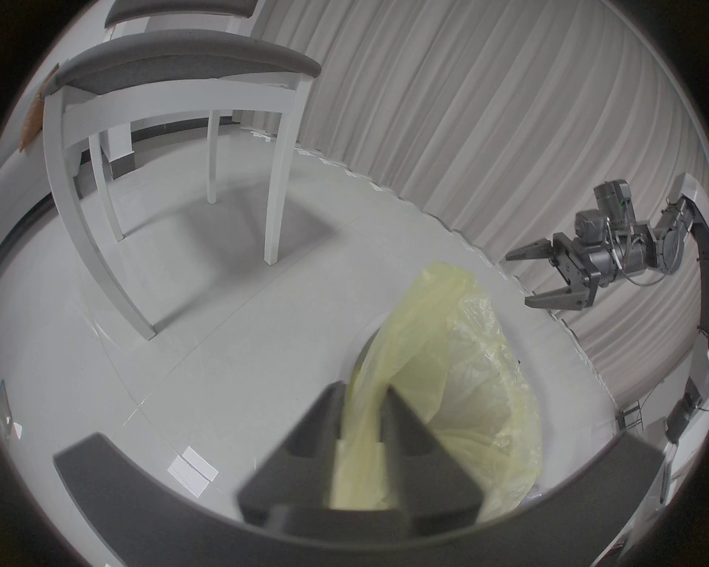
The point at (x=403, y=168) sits 44.5 inches from the camera.
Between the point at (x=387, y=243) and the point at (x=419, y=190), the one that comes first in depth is the point at (x=387, y=243).
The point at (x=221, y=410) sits 9.7 inches from the camera.
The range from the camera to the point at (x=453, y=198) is 43.5 inches.
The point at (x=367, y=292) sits 21.6 inches from the camera.
